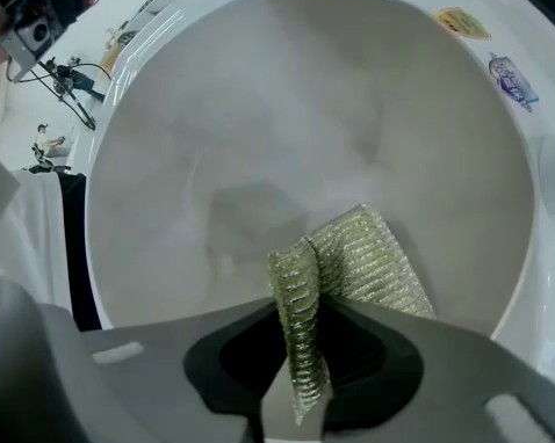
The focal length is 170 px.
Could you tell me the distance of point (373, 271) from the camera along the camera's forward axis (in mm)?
100

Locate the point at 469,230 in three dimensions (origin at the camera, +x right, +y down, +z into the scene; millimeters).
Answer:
(136, 9, 81)

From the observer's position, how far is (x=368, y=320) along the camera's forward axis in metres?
0.067

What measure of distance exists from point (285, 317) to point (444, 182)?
5.13 inches

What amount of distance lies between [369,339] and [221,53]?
9.64 inches

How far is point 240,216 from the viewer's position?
0.151 meters

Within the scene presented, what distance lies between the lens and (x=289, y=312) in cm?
8.9

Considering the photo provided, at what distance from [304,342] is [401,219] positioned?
0.323ft

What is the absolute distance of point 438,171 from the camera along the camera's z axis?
82mm

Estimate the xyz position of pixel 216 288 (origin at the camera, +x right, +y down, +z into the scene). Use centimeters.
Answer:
(-6.2, 6.7, 17.2)

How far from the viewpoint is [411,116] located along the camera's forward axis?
0.082 m

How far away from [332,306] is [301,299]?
1.7 centimetres

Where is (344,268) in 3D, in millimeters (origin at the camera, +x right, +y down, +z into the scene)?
(42, 31, 104)

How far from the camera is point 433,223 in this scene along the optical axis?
0.090 meters

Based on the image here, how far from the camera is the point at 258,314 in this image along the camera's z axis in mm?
81

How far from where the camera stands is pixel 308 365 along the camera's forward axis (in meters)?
0.094
